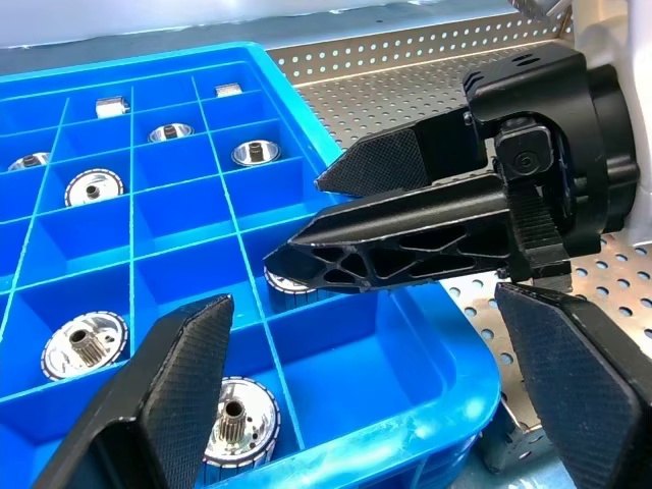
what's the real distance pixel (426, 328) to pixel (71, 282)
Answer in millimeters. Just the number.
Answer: 154
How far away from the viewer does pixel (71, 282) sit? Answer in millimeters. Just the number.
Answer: 177
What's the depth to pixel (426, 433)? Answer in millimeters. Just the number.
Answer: 108
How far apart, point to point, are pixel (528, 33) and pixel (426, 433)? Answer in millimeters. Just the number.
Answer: 584
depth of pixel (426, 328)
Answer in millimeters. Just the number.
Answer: 134
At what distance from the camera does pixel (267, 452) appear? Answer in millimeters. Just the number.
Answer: 142
